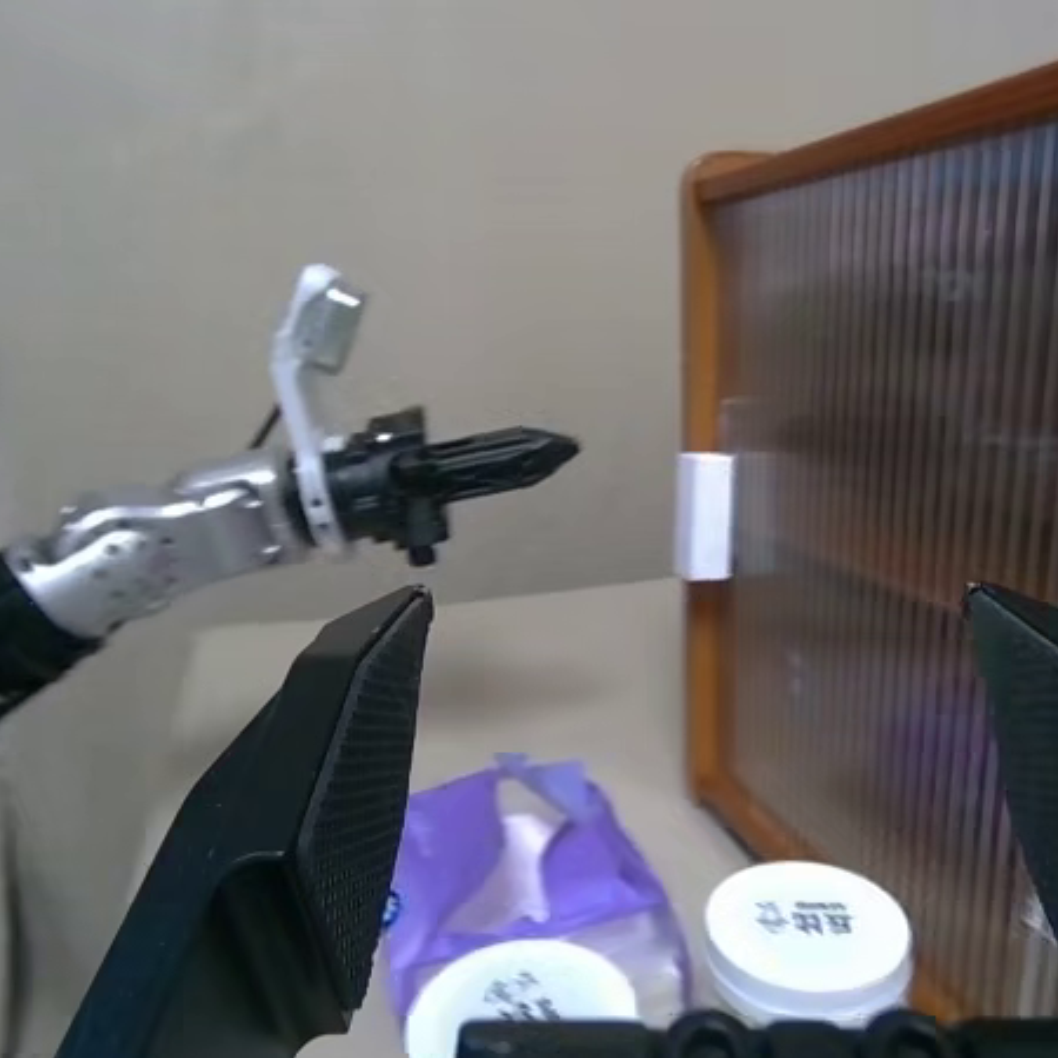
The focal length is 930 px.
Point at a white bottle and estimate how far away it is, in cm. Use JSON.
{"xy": [809, 941], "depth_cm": 21.9}
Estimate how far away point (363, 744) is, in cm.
8.3
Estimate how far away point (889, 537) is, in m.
0.302
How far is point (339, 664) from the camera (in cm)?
8.7
